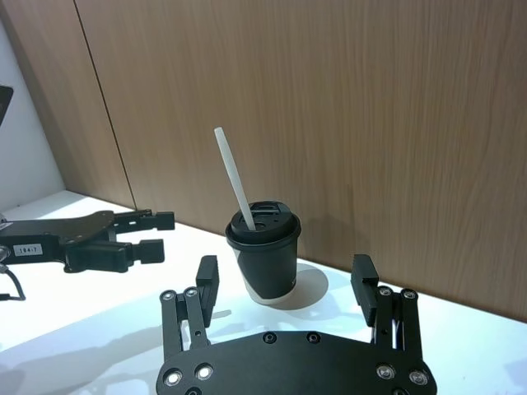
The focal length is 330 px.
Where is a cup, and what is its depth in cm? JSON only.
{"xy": [264, 250], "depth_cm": 35.1}
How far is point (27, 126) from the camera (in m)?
0.84
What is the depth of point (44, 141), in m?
0.88
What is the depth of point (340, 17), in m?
0.32
